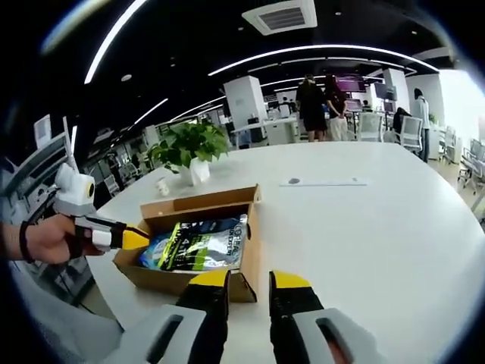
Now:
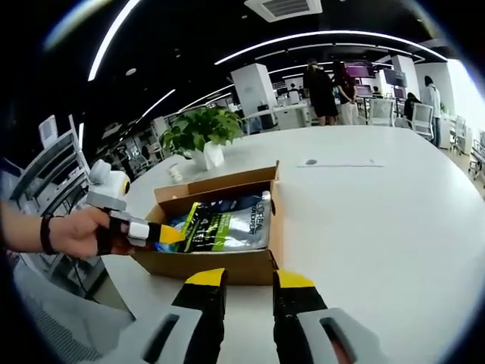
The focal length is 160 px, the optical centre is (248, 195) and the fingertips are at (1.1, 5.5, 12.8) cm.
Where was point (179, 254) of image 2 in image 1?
[161, 271]
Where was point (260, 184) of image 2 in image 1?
[239, 207]
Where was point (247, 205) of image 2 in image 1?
[225, 228]
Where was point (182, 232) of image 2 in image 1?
[164, 250]
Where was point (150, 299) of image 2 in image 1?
[137, 309]
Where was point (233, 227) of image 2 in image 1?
[212, 248]
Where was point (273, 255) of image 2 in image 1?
[245, 278]
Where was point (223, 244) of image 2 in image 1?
[202, 264]
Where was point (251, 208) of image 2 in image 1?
[229, 231]
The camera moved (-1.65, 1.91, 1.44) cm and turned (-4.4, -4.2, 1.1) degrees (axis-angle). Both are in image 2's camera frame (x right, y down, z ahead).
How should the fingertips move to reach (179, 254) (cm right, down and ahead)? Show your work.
Match in image 1: (161, 271)
Lens distortion: too large to triangulate
Depth by eye: about 19.8 cm
Right of the camera: about -9.7 cm
Down from the camera: about 8.3 cm
From the fingertips = (right, down, depth) - fingertips = (-9.7, 8.3, 19.8) - (1.1, 5.5, 12.8) = (-10.8, 2.8, 7.0) cm
Between the fingers? no
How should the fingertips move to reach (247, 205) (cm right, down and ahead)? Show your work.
Match in image 1: (225, 228)
Lens distortion: small
With the camera's turn undone = (225, 228) rotated by (4.4, 4.2, -1.1) degrees = (238, 215)
Shift in y = 215 - 205 = 10 px
Pixels from centre = 215 - 195 = 20 px
Depth = (focal length * move down - pixels from centre * move ahead) / shift = (160 * 1.91 - 20 * 1.44) / 10 = (305.6 - 28.8) / 10 = 276.8 / 10 = 27.7 cm
Right of the camera = (x - centre x) * depth / focal length = (247 - 248) * 27.7 / 160 = -0.2 cm
Down from the camera = (y - centre y) * depth / focal length = (205 - 195) * 27.7 / 160 = 1.7 cm
From the fingertips = (right, down, depth) - fingertips = (-0.2, 1.7, 27.7) - (1.1, 5.5, 12.8) = (-1.3, -3.8, 14.9) cm
Between the fingers? no
